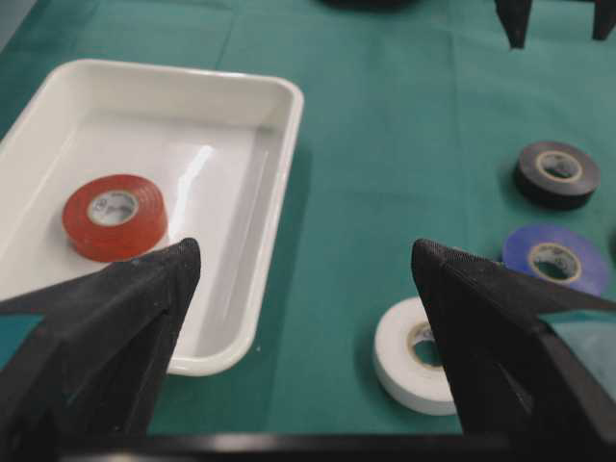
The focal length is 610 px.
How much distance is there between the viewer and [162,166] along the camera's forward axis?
518 mm

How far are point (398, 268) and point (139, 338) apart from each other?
1.091ft

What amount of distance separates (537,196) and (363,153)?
0.488 feet

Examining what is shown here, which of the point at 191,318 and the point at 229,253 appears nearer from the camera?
the point at 191,318

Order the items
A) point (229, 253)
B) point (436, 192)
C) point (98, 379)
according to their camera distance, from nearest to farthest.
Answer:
1. point (98, 379)
2. point (229, 253)
3. point (436, 192)

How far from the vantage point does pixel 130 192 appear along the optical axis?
0.462 m

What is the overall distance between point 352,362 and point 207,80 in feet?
0.930

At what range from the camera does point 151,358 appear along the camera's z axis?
13.6 cm

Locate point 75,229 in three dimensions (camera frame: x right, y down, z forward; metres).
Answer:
(-0.159, 0.002, 0.438)

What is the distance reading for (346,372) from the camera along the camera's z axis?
0.395 m

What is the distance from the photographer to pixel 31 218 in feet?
1.550

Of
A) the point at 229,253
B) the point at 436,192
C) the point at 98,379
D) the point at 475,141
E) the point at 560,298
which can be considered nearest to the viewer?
the point at 560,298

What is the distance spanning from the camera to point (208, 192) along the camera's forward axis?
1.640 feet

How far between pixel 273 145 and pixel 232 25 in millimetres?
212

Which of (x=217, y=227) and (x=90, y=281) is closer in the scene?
(x=90, y=281)

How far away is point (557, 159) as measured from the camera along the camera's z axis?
1.696 ft

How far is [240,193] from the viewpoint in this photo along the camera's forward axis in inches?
19.65

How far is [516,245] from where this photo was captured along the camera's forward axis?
0.447 m

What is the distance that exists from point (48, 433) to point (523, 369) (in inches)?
2.89

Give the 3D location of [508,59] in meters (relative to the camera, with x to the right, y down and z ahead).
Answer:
(0.222, -0.177, 0.644)

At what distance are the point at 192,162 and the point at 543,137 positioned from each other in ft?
1.046

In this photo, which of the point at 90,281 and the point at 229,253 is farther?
the point at 229,253

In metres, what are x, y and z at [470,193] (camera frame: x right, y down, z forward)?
(0.143, -0.027, 0.507)
